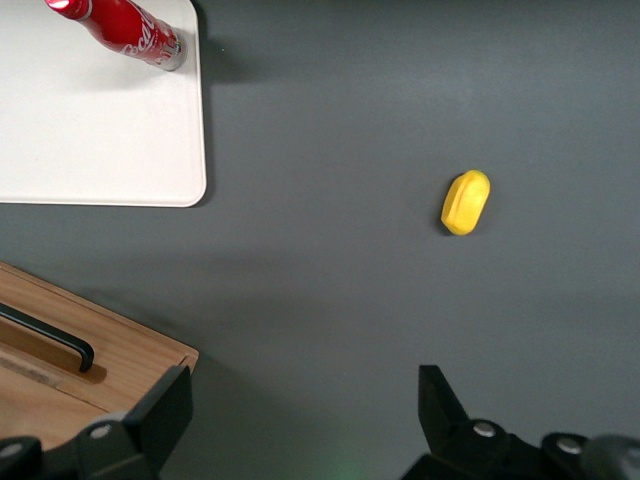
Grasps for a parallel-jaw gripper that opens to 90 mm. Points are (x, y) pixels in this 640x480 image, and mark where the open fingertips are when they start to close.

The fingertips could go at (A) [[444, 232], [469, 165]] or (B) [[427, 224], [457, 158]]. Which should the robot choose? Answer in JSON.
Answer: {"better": "A", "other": "slips"}

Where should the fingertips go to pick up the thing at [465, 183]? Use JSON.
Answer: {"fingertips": [[447, 232], [480, 169]]}

